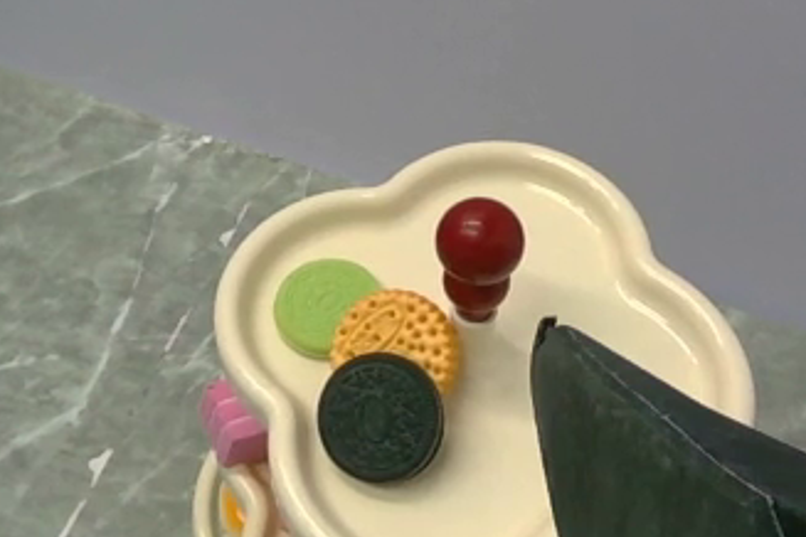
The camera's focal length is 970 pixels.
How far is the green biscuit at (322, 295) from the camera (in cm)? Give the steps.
Real size: about 4.3 cm
Opposite edges: (287, 341), (349, 261)
Apparent size = sqrt((349 - 287)^2 + (341 - 261)^2) = 101 px
Distance = focal length * real size / apparent size = 970 * 4.3 / 101 = 41.3 cm
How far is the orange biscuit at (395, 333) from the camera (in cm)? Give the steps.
Real size: about 4.6 cm
Opposite edges: (340, 320), (459, 350)
Apparent size = sqrt((459 - 340)^2 + (350 - 320)^2) = 123 px
Distance = focal length * real size / apparent size = 970 * 4.6 / 123 = 36.3 cm
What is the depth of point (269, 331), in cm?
38.6
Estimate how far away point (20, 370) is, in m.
0.64
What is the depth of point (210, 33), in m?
0.71
